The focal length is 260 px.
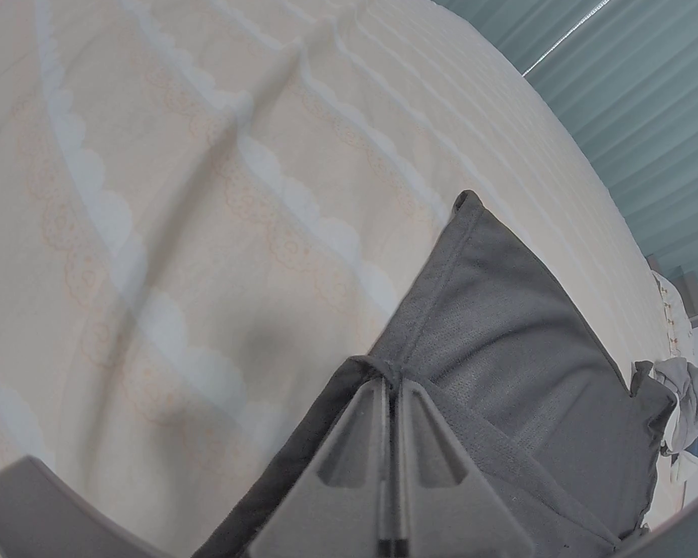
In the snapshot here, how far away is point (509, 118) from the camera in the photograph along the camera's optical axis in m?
0.331

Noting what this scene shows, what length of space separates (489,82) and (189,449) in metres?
0.603

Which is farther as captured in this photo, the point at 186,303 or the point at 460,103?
the point at 460,103

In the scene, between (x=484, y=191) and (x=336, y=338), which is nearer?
(x=336, y=338)

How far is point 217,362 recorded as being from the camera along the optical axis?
9.0 cm

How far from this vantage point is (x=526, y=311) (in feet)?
0.512

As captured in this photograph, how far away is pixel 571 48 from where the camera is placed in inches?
25.57

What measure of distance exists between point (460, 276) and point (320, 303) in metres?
0.086

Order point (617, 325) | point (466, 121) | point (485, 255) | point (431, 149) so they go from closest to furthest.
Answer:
point (485, 255) → point (431, 149) → point (466, 121) → point (617, 325)

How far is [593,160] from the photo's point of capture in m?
0.906

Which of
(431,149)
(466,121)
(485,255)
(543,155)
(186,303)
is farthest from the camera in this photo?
(543,155)

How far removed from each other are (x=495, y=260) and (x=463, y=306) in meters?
0.050

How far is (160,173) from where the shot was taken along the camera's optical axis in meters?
0.096

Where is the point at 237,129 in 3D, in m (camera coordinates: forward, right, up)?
(0.114, -0.057, 0.072)

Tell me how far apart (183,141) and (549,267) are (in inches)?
11.88

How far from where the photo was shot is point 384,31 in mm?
248

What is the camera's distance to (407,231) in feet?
0.482

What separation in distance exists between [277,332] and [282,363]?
12mm

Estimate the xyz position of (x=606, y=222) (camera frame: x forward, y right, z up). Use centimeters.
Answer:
(44.7, 62.7, 12.5)

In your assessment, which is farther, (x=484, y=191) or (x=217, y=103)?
(x=484, y=191)

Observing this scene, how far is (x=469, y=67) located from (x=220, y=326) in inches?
21.16

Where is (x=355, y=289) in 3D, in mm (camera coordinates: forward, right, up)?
(122, 3, -5)

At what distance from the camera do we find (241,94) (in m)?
0.111
